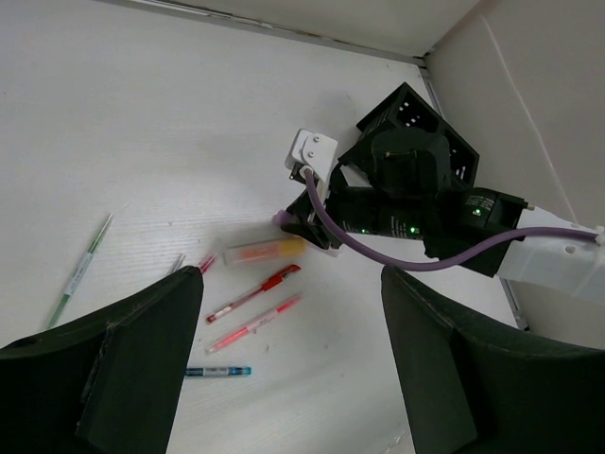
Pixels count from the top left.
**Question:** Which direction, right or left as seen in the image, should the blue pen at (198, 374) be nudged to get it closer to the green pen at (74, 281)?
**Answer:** Left

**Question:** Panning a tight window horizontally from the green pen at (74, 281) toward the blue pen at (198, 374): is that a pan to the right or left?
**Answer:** Right

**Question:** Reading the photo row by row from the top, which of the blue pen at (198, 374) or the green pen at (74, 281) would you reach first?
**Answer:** The green pen

